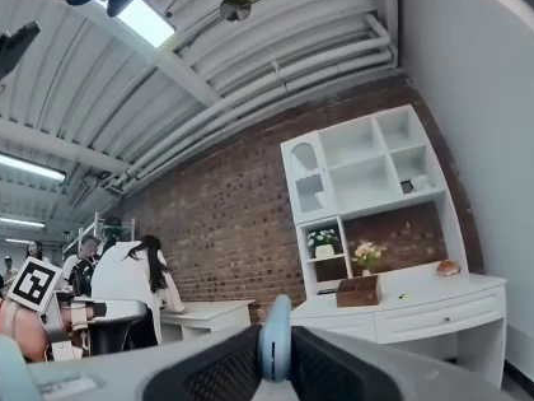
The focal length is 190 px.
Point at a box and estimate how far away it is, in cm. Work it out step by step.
Pixel: (356, 290)
Opposite edges: (335, 292), (380, 290)
Size in pixels = sqrt((380 - 335)**2 + (292 - 290)**2) = 45 px
Real size ~ 20.3 cm
Distance from the camera = focal length * real size / size in pixels = 190 * 20.3 / 45 = 85.7 cm
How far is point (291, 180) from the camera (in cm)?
133.9
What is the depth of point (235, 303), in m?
1.599
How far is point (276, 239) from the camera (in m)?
1.681
